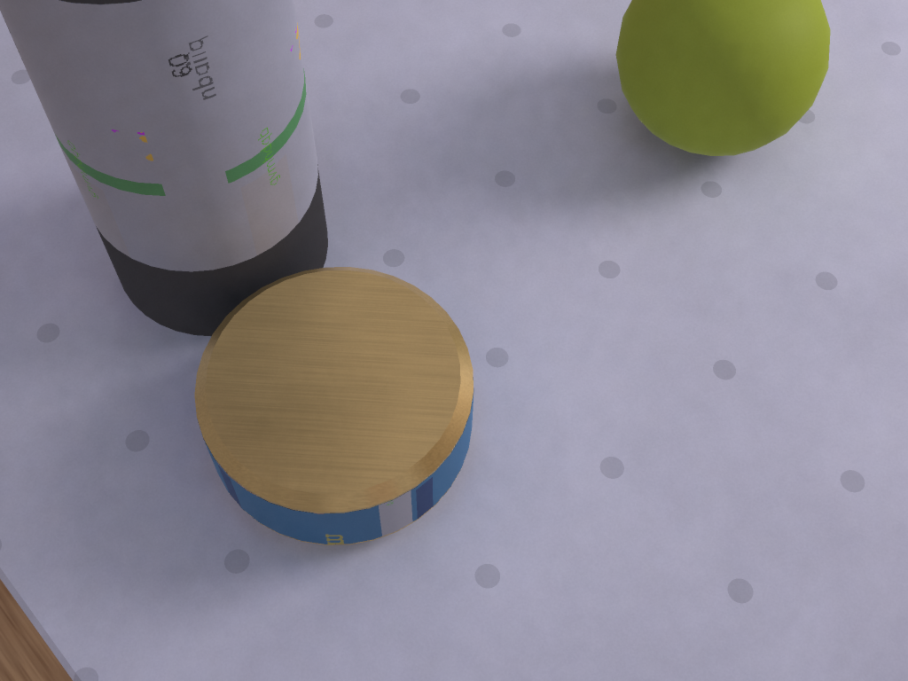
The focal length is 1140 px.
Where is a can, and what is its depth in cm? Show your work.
Location: (336, 404)
Edges: (196, 406), (473, 406)
Apparent size = 473 - 196 = 277 px
True size ≈ 8.3 cm
Distance = focal length × true size / apparent size = 1140 × 8.3 / 277 = 34.2 cm
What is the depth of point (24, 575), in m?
0.348
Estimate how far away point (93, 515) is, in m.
0.358
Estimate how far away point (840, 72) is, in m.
0.457
